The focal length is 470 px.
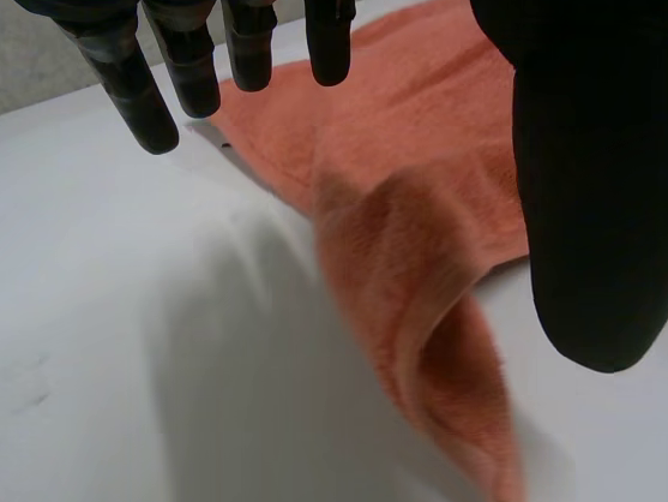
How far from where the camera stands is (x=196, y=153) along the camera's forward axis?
1.450ft

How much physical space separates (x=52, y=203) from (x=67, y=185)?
0.025 m

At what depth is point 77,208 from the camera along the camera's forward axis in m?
0.401

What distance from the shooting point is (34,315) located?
321mm

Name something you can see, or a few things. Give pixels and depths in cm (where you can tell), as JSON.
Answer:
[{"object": "table", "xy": [94, 357], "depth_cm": 29.1}, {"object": "towel", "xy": [429, 297]}]

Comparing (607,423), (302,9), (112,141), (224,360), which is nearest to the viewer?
(607,423)

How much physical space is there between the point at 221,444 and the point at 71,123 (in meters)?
0.441

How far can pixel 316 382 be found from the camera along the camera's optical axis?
0.262 m

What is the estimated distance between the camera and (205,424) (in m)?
0.253

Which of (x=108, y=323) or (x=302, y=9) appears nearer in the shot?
(x=108, y=323)

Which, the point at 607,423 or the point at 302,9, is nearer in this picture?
the point at 607,423

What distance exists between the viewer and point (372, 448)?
23.4 cm

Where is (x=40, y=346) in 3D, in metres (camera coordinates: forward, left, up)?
(0.302, 0.187, -0.061)

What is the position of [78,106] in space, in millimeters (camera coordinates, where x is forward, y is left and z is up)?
(577, 308, 174)

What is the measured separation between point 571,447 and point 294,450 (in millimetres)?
137

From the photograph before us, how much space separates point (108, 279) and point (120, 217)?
0.068 m

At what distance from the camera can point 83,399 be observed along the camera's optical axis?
272mm

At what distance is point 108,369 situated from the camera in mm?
283
